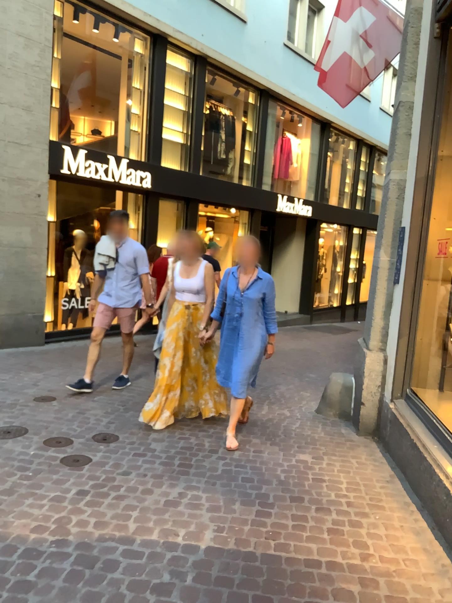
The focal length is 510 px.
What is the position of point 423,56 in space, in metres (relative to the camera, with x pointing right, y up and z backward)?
(1.44, 1.72, -3.65)

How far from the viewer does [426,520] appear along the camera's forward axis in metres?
2.81

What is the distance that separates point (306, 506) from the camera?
2.83 m

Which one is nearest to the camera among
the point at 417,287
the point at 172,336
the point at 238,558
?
the point at 238,558

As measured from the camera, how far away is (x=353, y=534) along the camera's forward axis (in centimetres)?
255

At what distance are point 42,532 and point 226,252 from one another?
2472 millimetres

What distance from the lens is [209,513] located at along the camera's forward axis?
2680mm

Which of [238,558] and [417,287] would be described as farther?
[417,287]

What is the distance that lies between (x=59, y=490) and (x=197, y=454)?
3.27ft

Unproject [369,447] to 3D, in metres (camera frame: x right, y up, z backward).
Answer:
(1.11, -1.18, -3.90)

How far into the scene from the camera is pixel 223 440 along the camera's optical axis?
3.77 meters

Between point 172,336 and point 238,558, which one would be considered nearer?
point 238,558

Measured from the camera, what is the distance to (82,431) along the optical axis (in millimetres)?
3848

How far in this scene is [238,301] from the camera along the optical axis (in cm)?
388

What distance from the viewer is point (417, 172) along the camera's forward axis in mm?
3758

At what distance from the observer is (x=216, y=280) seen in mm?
4129

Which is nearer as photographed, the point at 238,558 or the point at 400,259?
the point at 238,558

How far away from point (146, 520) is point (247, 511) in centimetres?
55

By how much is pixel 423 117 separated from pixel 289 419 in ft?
8.69

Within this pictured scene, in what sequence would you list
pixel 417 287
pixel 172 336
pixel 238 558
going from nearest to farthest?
pixel 238 558, pixel 417 287, pixel 172 336

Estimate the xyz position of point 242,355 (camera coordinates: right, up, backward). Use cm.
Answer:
(13, -47, -392)

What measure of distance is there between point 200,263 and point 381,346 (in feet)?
5.40

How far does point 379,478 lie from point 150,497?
1506 millimetres
